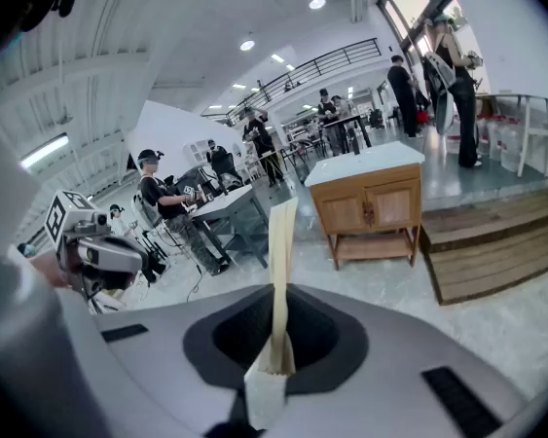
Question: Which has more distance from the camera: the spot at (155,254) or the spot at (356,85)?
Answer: The spot at (356,85)

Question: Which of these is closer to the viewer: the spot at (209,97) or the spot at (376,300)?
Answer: The spot at (376,300)

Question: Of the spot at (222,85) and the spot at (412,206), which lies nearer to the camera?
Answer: The spot at (412,206)

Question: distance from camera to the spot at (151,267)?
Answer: About 7.9 ft

